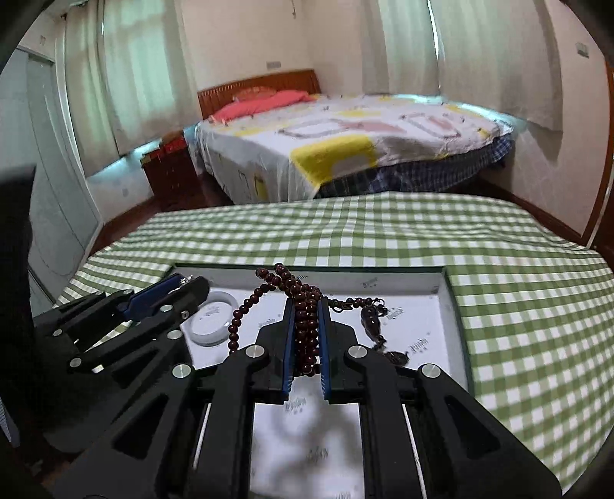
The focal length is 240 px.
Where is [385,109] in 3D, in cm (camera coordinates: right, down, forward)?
(37.5, -65.9, 95.3)

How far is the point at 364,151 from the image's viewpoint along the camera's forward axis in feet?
1.712

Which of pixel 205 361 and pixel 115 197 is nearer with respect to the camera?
pixel 205 361

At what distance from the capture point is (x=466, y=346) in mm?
139

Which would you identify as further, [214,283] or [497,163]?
[497,163]

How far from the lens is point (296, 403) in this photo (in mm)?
163

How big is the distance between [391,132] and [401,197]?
0.300 m

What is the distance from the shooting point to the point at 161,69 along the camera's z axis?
1.432m

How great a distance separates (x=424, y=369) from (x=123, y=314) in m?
0.162

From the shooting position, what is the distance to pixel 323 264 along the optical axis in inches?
11.34

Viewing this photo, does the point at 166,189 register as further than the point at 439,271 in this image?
Yes

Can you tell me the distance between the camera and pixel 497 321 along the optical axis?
17.7 centimetres

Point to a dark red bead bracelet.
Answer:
[302,303]

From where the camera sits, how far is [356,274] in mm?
229

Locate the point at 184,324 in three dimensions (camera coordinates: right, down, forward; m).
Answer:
(-0.145, 0.091, 0.241)

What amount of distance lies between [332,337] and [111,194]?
8.954 ft

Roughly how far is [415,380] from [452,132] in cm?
100.2

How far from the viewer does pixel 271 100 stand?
178.7 cm
